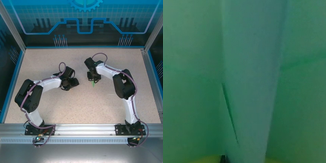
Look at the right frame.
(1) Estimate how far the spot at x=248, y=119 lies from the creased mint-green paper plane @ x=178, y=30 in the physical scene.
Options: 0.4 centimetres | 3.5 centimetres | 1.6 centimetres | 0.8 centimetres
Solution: 3.5 centimetres
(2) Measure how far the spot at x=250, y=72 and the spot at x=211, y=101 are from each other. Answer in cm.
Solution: 1.8 centimetres
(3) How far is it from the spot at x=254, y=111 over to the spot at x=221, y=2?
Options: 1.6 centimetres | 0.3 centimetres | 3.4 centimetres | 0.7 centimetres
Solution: 3.4 centimetres
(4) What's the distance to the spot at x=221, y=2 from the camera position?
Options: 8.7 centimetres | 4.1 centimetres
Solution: 8.7 centimetres
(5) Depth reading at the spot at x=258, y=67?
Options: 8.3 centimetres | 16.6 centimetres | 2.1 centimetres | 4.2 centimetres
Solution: 8.3 centimetres
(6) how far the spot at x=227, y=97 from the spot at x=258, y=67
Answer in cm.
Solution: 1.5 centimetres
